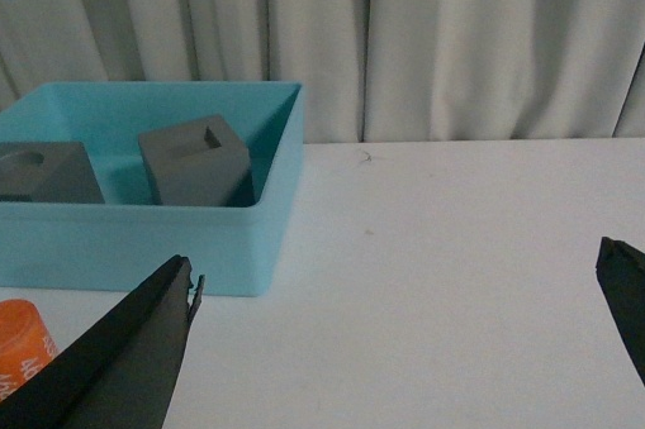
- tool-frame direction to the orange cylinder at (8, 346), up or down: down
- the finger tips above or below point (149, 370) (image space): above
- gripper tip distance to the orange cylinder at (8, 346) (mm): 307
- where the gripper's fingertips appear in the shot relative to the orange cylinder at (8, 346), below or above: above
